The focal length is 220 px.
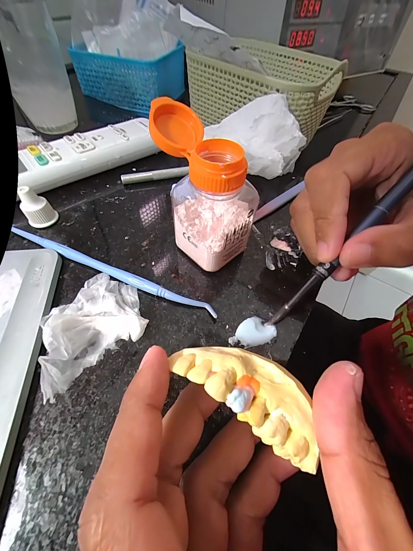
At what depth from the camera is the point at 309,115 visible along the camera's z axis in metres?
0.224

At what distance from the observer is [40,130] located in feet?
0.803

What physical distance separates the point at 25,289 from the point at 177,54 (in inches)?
14.68

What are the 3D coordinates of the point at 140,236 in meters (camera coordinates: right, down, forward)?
(-0.051, -0.030, 0.165)

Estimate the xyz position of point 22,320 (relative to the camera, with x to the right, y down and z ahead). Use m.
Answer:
(-0.101, 0.025, 0.119)

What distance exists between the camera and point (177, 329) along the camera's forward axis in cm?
12.6

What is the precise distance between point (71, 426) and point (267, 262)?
0.473 ft

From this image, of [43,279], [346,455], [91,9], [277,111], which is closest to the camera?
[346,455]

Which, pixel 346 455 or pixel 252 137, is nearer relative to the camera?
pixel 346 455

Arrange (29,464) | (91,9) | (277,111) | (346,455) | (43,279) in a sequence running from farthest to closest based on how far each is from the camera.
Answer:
(91,9) > (277,111) > (43,279) > (29,464) > (346,455)

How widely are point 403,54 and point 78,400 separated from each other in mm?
804

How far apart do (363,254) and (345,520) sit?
0.101 meters

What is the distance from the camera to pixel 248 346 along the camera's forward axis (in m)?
0.122

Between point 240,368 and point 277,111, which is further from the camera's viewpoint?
point 277,111

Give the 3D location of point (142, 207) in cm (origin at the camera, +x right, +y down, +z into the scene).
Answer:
(-5.4, -5.8, 18.5)

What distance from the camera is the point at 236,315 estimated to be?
0.133 m

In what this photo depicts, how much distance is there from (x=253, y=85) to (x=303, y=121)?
0.061 meters

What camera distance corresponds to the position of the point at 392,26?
386mm

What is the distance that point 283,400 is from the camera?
0.076 metres

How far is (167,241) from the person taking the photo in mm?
164

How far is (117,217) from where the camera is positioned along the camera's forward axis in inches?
6.94

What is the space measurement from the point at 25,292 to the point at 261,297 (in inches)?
5.62
